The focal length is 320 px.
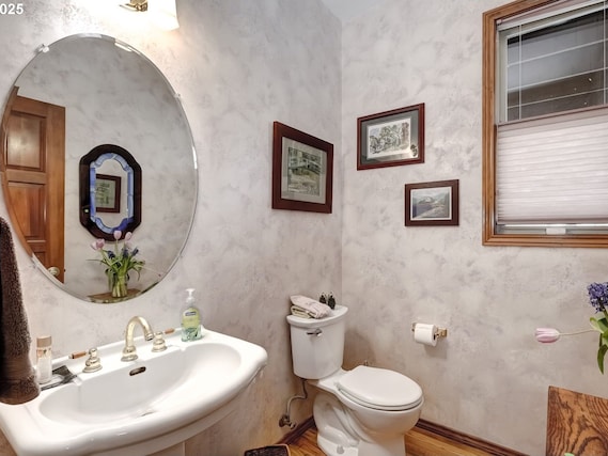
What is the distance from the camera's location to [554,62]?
5.39ft

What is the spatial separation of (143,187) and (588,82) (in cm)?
215

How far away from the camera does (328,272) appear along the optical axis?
2.15m

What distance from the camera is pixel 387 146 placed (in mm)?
2085

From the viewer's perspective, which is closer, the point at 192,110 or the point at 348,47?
the point at 192,110

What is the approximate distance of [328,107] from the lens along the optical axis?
85.0 inches

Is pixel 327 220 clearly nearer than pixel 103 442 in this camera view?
No

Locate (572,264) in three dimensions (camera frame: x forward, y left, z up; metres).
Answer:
(1.51, -1.32, -0.18)

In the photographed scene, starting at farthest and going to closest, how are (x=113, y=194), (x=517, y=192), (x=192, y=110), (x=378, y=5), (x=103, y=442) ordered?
1. (x=378, y=5)
2. (x=517, y=192)
3. (x=192, y=110)
4. (x=113, y=194)
5. (x=103, y=442)

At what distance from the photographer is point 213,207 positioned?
1.44m

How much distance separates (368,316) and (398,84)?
156 cm

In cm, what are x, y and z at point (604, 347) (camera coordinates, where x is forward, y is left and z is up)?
(88, -86, -34)

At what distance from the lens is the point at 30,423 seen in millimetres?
719

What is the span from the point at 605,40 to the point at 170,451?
8.23ft

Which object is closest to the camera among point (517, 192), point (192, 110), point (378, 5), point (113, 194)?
point (113, 194)

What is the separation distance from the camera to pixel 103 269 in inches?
44.2

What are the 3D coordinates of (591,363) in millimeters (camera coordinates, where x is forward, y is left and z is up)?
(1457, -1375, -649)

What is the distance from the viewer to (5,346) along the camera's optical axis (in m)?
0.64

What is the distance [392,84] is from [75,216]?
74.8 inches

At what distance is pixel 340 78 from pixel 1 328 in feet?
7.37

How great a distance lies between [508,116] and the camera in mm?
1752

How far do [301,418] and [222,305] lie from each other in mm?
980

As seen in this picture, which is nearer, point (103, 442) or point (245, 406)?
point (103, 442)
